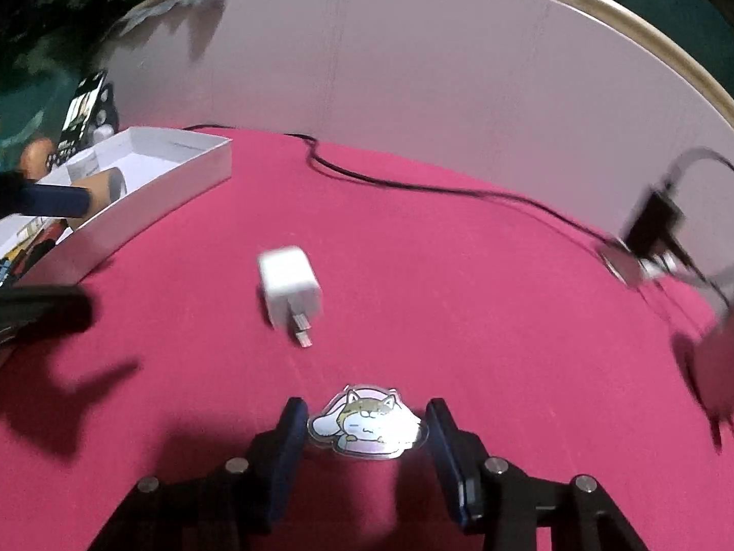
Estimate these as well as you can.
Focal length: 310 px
Prompt: In the wrist camera image, does the white plug charger near (291, 283) need to be moved right or left to be at the white tray near (166, 183)?
Response: left

Prompt: The direction from the white plug charger near (291, 283) to the white tray near (166, 183) in the image: down or up?
Response: up

Prompt: width of the white plug charger near (291, 283) less than 1 cm? True or false?
Response: false

